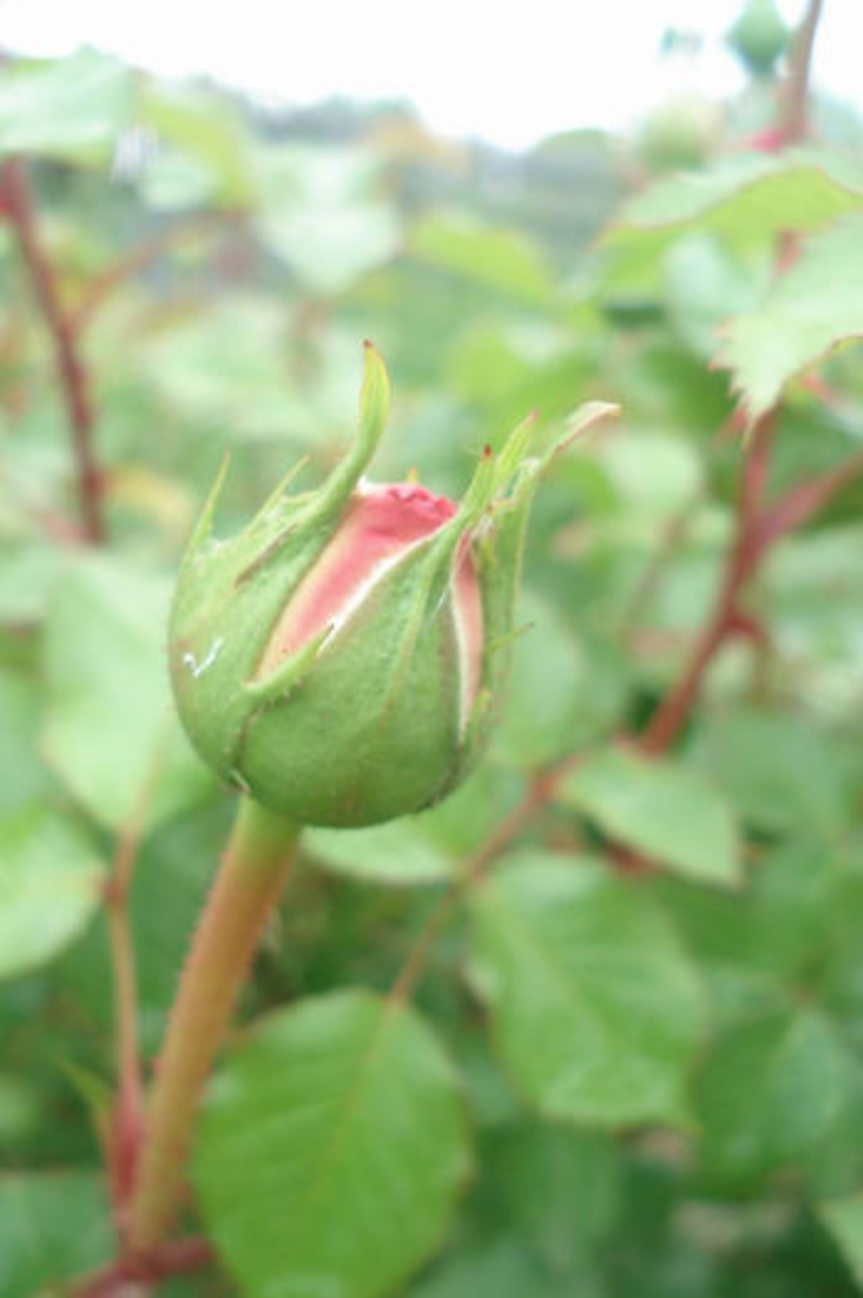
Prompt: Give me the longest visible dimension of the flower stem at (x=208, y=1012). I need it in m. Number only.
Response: 0.032

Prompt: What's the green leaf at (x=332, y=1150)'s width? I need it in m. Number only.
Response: 0.025

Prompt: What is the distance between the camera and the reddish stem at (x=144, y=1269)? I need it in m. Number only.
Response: 0.157

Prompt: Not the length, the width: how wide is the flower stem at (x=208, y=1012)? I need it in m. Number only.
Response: 0.004

